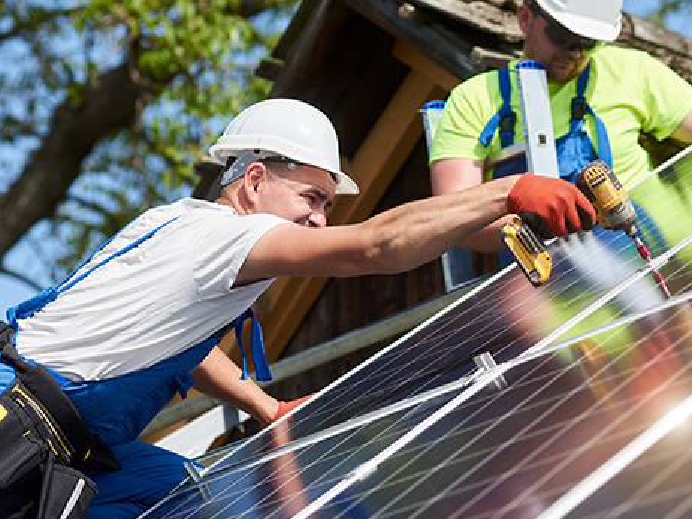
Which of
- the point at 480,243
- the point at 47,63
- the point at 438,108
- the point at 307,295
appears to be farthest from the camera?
the point at 47,63

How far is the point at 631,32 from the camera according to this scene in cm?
588

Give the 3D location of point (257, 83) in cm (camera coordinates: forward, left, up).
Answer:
(1292, 109, 217)

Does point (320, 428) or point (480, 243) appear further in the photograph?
point (480, 243)

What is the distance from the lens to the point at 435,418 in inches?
98.8

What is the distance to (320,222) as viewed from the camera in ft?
11.4

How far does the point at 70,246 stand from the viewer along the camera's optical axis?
50.3ft

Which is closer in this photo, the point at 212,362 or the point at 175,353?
the point at 175,353

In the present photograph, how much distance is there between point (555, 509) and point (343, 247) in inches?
50.0

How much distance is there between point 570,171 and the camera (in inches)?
168

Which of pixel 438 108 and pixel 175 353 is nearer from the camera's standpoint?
pixel 175 353

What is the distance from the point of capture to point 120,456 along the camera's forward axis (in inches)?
141

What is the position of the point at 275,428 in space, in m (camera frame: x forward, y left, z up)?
(3.62, 0.24, -0.58)

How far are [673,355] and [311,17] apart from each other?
492 cm

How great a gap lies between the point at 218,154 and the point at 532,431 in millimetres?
2134

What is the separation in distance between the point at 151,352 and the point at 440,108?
2.22m

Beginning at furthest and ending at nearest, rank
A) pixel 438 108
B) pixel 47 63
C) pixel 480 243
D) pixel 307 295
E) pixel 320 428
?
pixel 47 63 → pixel 307 295 → pixel 438 108 → pixel 480 243 → pixel 320 428

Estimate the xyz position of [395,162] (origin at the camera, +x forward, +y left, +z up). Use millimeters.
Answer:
(6834, -322, 635)

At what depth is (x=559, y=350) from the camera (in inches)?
97.5

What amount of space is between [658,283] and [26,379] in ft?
5.93

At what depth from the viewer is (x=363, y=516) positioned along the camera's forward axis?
6.90 feet

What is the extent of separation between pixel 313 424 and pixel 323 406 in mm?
240

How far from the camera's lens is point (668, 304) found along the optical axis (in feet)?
7.76
